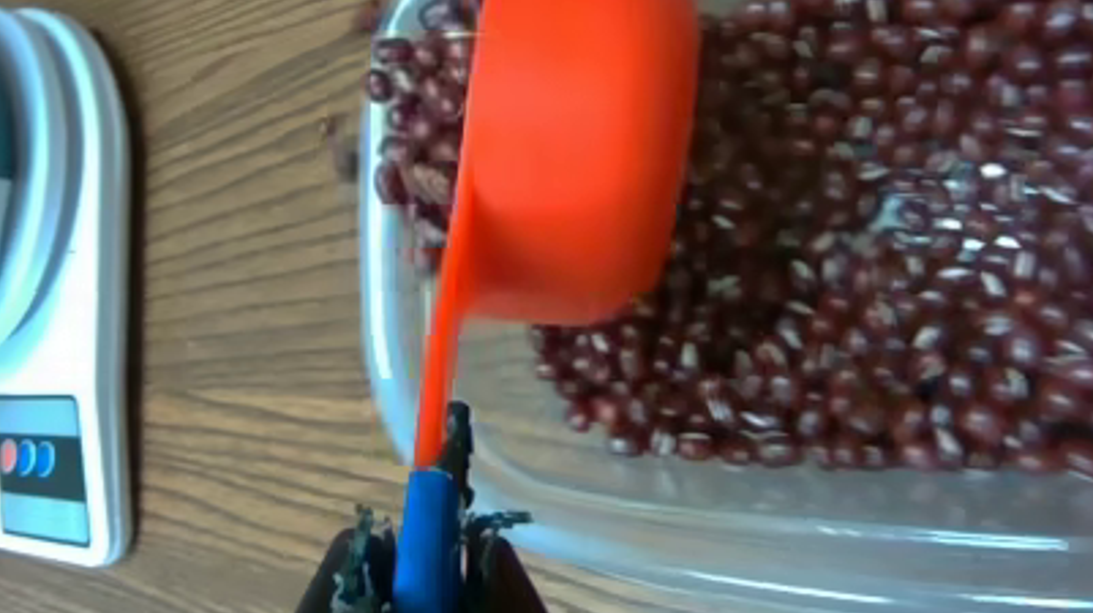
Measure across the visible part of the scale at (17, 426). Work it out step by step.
Physical size: about 20.9 cm
Edge pixels: (14, 12), (18, 551)
Apparent size = sqrt((18 - 14)^2 + (551 - 12)^2) = 539 px
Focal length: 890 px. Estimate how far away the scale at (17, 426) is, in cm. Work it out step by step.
Depth = focal length * physical size / apparent size = 890 * 20.9 / 539 = 34.5 cm
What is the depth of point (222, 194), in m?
0.312
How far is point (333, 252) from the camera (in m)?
0.275
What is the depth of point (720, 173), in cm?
16.9
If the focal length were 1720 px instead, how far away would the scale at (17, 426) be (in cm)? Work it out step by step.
Depth = focal length * physical size / apparent size = 1720 * 20.9 / 539 = 66.7 cm
